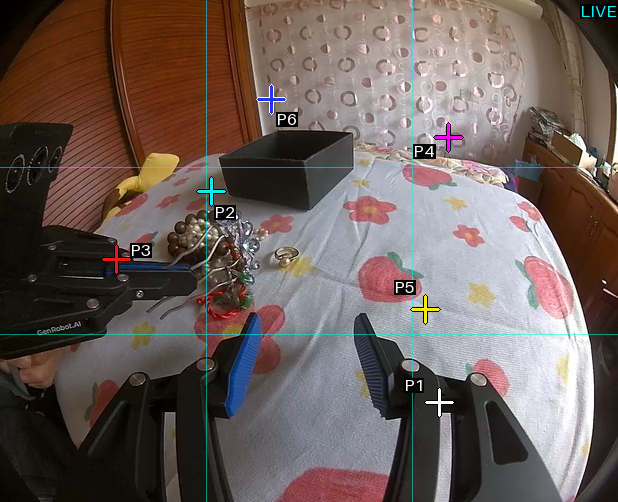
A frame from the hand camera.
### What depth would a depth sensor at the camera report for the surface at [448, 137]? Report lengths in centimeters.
Depth: 152 centimetres.

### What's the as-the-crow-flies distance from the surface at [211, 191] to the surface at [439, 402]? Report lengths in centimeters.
Close to 36 centimetres.

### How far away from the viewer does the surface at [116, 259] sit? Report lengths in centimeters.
12 centimetres.

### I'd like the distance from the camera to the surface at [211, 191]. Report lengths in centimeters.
I'd estimate 33 centimetres.

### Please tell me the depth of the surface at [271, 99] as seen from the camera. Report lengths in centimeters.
Maybe 189 centimetres.

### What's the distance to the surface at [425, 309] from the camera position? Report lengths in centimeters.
About 15 centimetres.

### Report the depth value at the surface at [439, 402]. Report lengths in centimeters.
Around 6 centimetres.

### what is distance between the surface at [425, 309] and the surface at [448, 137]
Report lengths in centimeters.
About 204 centimetres.

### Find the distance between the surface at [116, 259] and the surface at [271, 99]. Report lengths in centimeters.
roughly 235 centimetres

